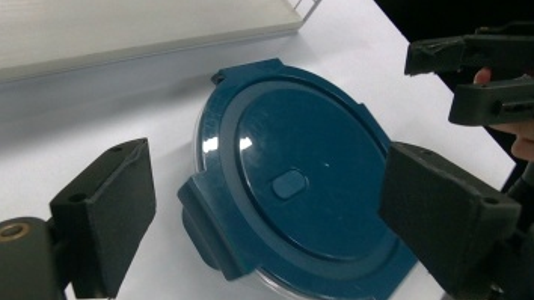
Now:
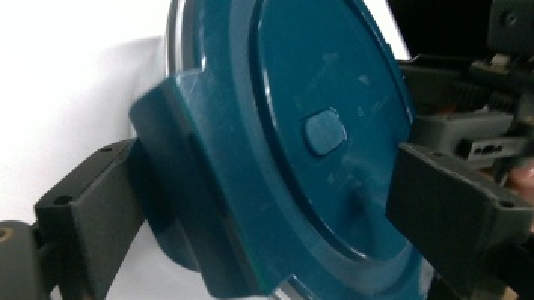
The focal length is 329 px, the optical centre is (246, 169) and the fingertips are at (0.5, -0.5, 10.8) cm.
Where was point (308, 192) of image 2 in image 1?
[276, 221]
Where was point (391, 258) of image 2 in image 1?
[363, 259]
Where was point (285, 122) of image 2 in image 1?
[257, 184]
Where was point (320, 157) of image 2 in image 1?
[285, 200]
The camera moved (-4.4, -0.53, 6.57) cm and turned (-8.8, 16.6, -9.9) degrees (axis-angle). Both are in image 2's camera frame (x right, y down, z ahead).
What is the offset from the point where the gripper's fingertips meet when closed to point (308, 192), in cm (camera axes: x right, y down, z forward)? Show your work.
Same point in image 1: (276, 221)
Lens distortion: small
Without the rotation = (276, 221) rotated by (8.8, -16.6, 9.9) degrees = (175, 166)
Disparity in x = 175 - 308 = -133 px
Pixels from centre = 175 - 246 = -71 px
Depth = (focal length * move right - pixels from centre * move ahead) / disparity = (329 * (-4.4) - (-71) * 6.57) / (-133) = (-1447.6 - (-466.47)) / (-133) = -981.13 / (-133) = 7.4 cm
Right of the camera = (x - centre x) * depth / focal length = (308 - 246) * 7.4 / 329 = 1.4 cm
Down from the camera = (y - centre y) * depth / focal length = (192 - 169) * 7.4 / 329 = 0.5 cm
Offset = (right, down, depth) - fingertips = (1.4, 0.5, 7.4) - (0.5, -0.5, 10.8) = (0.9, 1.0, -3.4) cm
Would closing now pinch that exact spot? maybe
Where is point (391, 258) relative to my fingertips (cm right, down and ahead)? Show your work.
Same point in image 1: (363, 259)
Lens distortion: small
Without the rotation = (363, 259) rotated by (8.8, -16.6, 9.9) degrees = (250, 213)
Disparity in x = 250 - 391 = -141 px
Pixels from centre = 250 - 246 = 4 px
Depth = (focal length * move right - pixels from centre * move ahead) / disparity = (329 * (-4.4) - 4 * 6.57) / (-141) = (-1447.6 - 26.28) / (-141) = -1473.88 / (-141) = 10.5 cm
Right of the camera = (x - centre x) * depth / focal length = (391 - 246) * 10.5 / 329 = 4.6 cm
Down from the camera = (y - centre y) * depth / focal length = (258 - 169) * 10.5 / 329 = 2.8 cm
Offset = (right, down, depth) - fingertips = (4.6, 2.8, 10.5) - (0.5, -0.5, 10.8) = (4.1, 3.3, -0.3) cm
Would closing now pinch that exact spot? no
